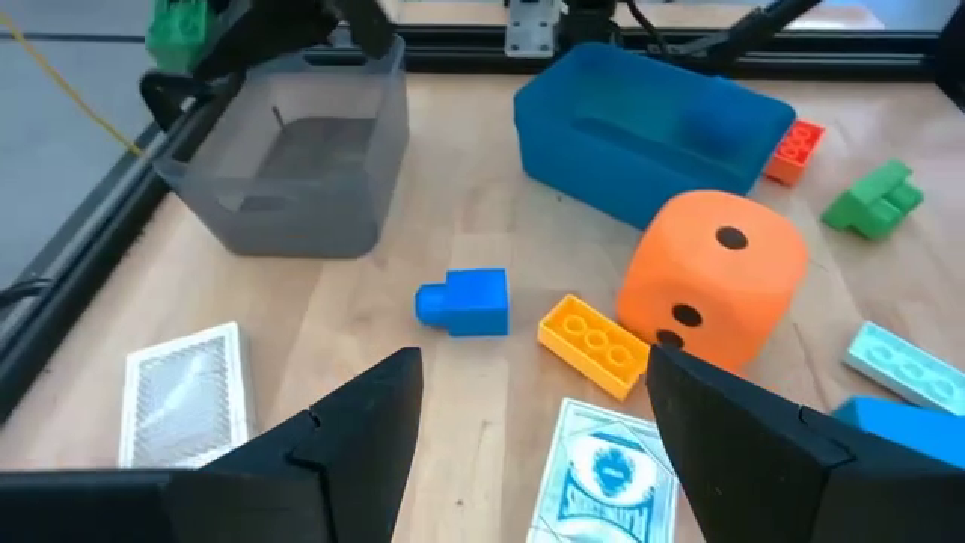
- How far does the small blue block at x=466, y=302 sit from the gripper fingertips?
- 7.6in
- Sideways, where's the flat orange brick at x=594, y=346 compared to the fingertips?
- 2.2in right
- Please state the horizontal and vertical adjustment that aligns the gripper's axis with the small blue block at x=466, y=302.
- 0.9in left, 2.5in down
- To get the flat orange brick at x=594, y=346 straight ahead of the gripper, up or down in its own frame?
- down
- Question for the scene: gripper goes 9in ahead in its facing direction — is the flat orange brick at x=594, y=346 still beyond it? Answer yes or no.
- no
